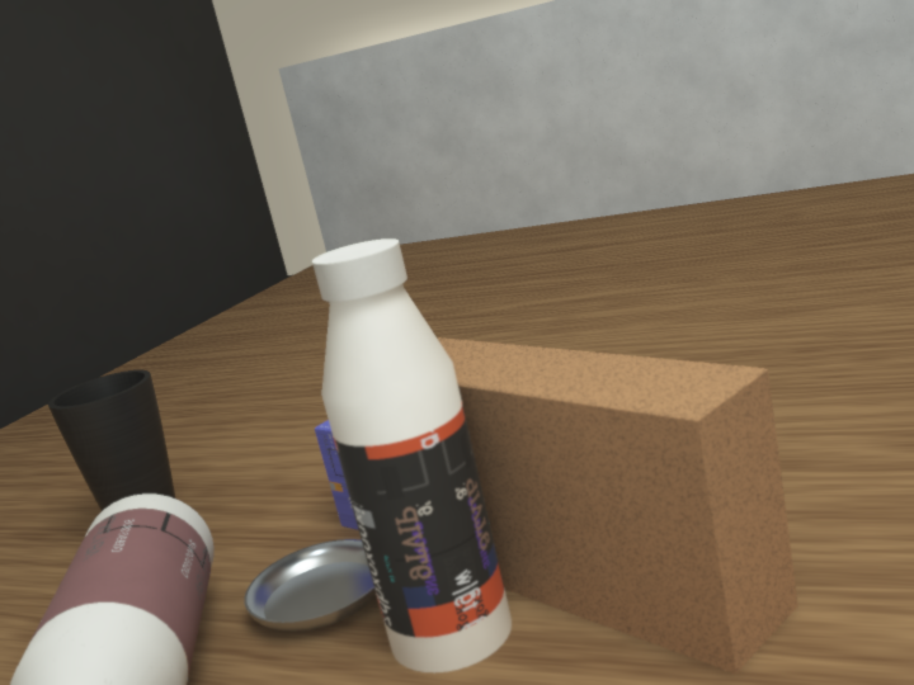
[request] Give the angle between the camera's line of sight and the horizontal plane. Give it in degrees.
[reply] 16
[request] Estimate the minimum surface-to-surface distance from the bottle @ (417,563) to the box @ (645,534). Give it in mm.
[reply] 7
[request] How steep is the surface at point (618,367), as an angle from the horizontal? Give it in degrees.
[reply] 0
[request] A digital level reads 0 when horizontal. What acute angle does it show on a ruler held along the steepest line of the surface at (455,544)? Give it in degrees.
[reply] 90
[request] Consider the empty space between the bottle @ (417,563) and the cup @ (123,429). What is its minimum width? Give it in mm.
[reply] 179
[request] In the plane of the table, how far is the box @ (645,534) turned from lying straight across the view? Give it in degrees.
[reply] 46
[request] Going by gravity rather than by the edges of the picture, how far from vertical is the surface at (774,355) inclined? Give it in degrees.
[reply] 90
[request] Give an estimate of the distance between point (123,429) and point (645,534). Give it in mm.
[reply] 287
